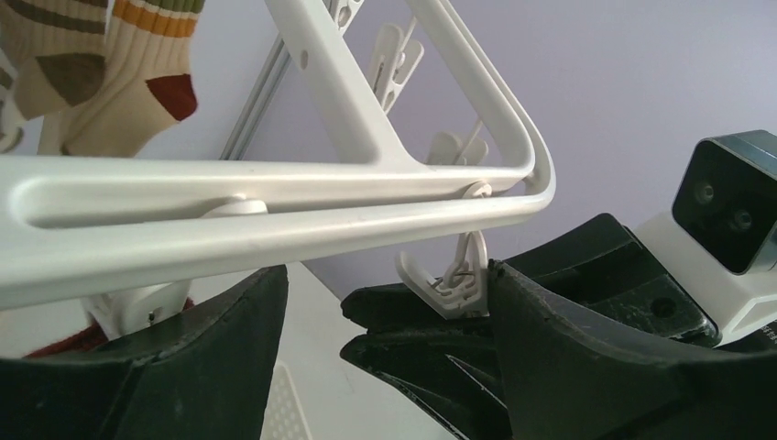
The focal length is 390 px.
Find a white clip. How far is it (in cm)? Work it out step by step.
Pixel: (452, 293)
Endpoints: (409, 287), (486, 271)
Apparent span = √((486 - 409)² + (287 - 271)²) = 79 px
Actual span ≈ 2.8 cm
Depth = focal length × actual span / apparent span = 390 × 2.8 / 79 = 13.8 cm
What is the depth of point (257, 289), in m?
0.11
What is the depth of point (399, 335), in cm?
14.1
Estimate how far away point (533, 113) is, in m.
0.63
